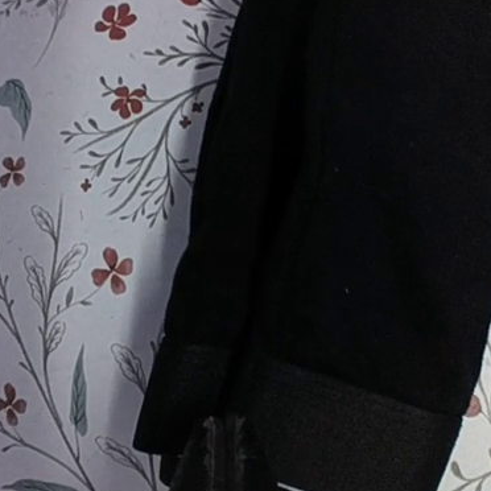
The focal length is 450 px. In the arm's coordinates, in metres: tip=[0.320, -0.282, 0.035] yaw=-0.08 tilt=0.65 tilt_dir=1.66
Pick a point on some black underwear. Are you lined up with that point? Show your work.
Black underwear: at (372, 189)
Going straight down, the gripper lands at: (239, 403)
Offset right in the picture ≈ 0.036 m
Offset up in the picture ≈ 0.058 m
Picture right, in the arm's axes = (cos(yaw), sin(yaw)) = (cos(-0.08), sin(-0.08)) = (0.997, -0.080)
Picture up, in the arm's axes = (-sin(yaw), cos(yaw)) = (0.080, 0.997)
Move = offset right * picture right + offset up * picture up = 0.036 * (0.997, -0.080) + 0.058 * (0.080, 0.997) = (0.041, 0.055) m
Target = tip + move = (0.320, -0.282) + (0.041, 0.055) = (0.361, -0.227) m
Distance to move = sqrt(0.041^2 + 0.055^2) = 0.069 m
Lined up (within 0.02 m)? 0.069 >= 0.02, so no
